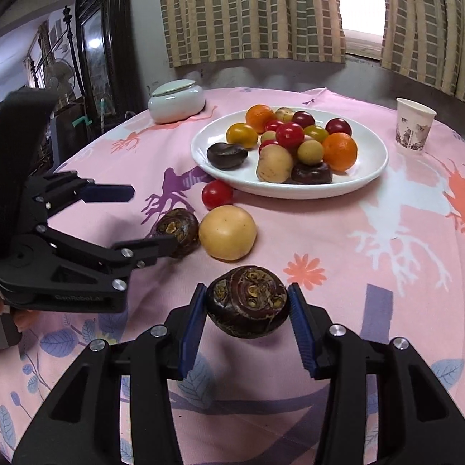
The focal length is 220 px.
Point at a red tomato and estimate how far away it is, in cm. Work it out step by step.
Location: (217, 193)
Edges: (201, 197), (232, 189)
Span in the image = sqrt((232 - 201)^2 + (197 - 189)^2) = 32 px
Physical span ≈ 3.1 cm
Distance = focal length * physical span / span in the image = 220 * 3.1 / 32 = 21.3 cm
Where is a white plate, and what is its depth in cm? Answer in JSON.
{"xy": [370, 164], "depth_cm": 22.9}
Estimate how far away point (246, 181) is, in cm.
18.6
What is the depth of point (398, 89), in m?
0.624
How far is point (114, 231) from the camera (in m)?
0.215
